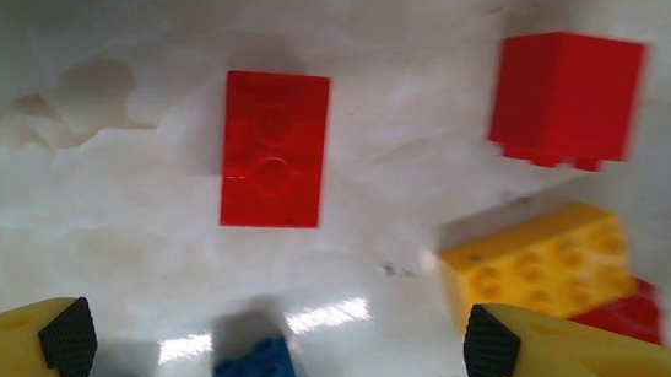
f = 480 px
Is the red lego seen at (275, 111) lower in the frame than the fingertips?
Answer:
No.
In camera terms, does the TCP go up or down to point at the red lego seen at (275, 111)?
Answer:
Direction: up.
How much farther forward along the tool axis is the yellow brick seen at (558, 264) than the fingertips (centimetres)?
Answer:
Around 6.7 cm forward.
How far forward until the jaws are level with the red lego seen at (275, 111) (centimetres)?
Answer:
6.8 cm more.
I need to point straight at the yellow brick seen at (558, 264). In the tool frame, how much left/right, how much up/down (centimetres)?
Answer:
To line the gripper up with the yellow brick seen at (558, 264) in its own frame, it should move 9.9 cm to the right and 4.0 cm down.
